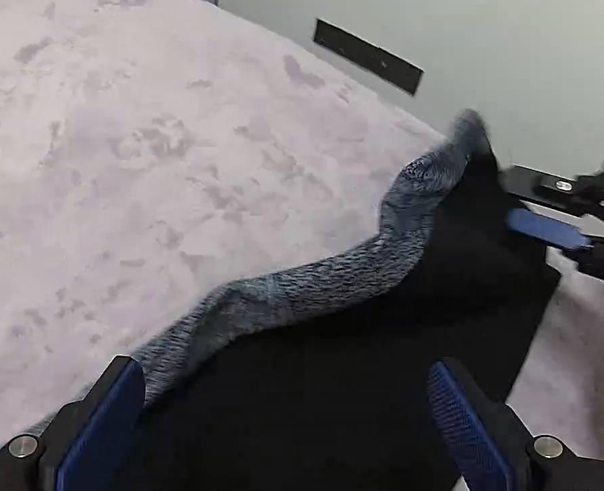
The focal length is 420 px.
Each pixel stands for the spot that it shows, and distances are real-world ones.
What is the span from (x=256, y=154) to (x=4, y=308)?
229mm

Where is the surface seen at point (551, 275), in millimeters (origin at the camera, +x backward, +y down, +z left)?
(-303, 25, -208)

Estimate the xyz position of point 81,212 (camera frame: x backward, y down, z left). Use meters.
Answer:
(-0.265, -0.023, 0.156)

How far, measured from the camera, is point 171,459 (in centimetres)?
16.9

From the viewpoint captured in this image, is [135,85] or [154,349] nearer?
[154,349]

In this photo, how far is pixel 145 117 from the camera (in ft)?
1.107

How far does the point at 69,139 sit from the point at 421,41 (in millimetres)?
1039

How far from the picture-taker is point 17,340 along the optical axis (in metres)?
0.200

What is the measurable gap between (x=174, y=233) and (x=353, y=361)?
0.140m

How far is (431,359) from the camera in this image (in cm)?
22.9

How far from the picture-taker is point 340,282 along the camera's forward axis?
0.790ft

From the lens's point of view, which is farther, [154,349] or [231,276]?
[231,276]

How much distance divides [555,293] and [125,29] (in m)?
0.584

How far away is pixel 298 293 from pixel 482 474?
169 millimetres

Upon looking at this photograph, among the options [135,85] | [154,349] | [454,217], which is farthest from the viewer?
[135,85]

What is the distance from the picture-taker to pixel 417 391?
0.700ft

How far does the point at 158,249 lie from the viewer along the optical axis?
0.843 feet

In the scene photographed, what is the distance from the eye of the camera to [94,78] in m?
0.367

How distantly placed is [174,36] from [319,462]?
506mm

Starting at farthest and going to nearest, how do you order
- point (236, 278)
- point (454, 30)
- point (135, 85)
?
point (454, 30) > point (135, 85) > point (236, 278)

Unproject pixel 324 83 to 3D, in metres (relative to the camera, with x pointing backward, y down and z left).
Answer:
(-0.448, -0.183, -0.027)

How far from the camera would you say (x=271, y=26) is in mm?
1380
